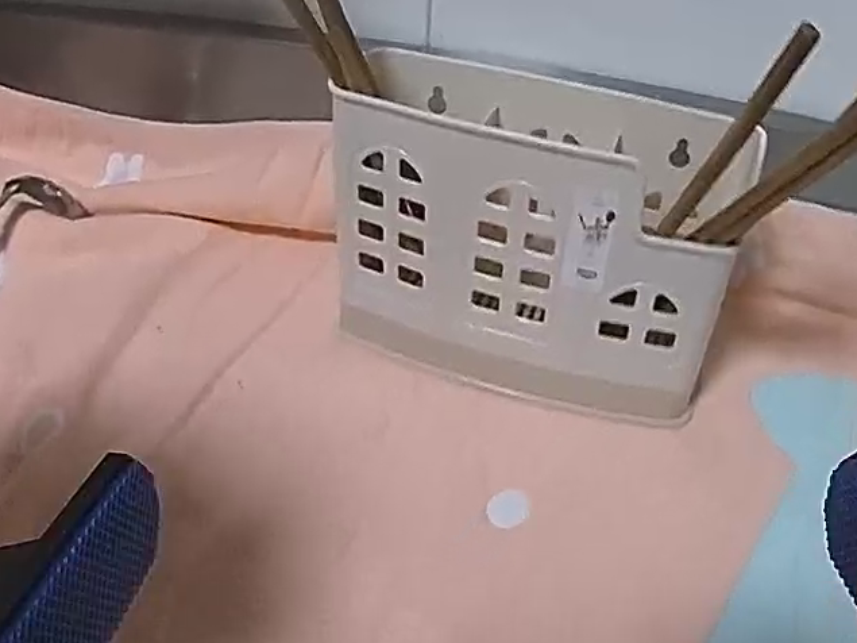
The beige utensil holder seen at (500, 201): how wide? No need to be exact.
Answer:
About 7 inches
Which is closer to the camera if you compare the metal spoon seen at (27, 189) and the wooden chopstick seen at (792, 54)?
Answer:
The wooden chopstick
